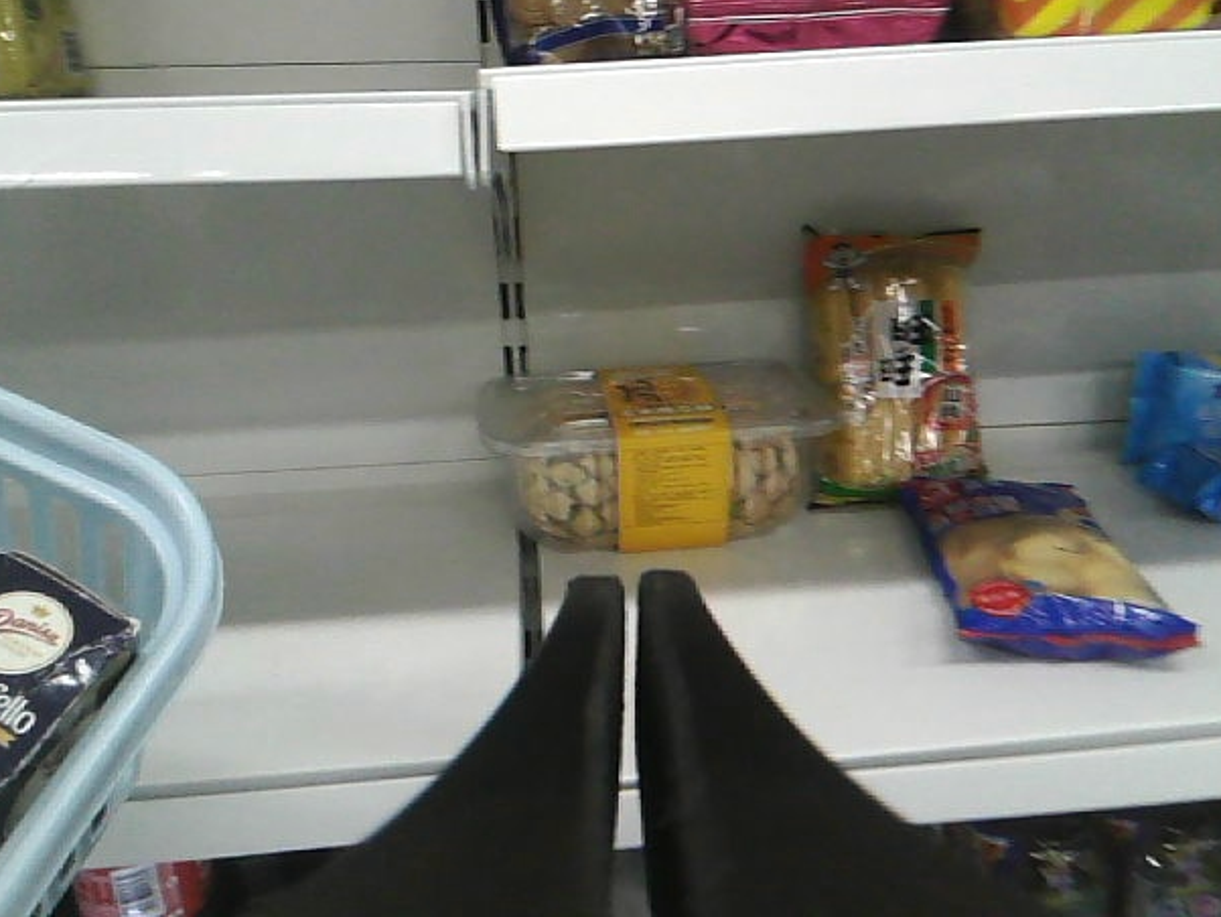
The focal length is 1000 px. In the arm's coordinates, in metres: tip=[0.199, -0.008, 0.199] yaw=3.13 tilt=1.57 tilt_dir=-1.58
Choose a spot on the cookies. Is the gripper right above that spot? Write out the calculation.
Cookies: pixel (35, 678)
Going straight down, the gripper lands: below the image
Gap right in the image ~ -0.146 m
Gap up in the image ~ 0.106 m
Image right, in the arm's axes = (cos(yaw), sin(yaw)) = (cos(3.13), sin(3.13)) = (-1.000, 0.012)
Image up, in the arm's axes = (-sin(yaw), cos(yaw)) = (-0.012, -1.000)
Move = gap right * image right + gap up * image up = -0.146 * (-1.000, 0.012) + 0.106 * (-0.012, -1.000) = (0.145, -0.108) m
Goal = tip + move = (0.199, -0.008) + (0.145, -0.108) = (0.344, -0.116) m
Distance to move = sqrt(0.145**2 + (-0.108)**2) = 0.181 m
Lined up (within 0.02 m)? 0.181 >= 0.02, so no
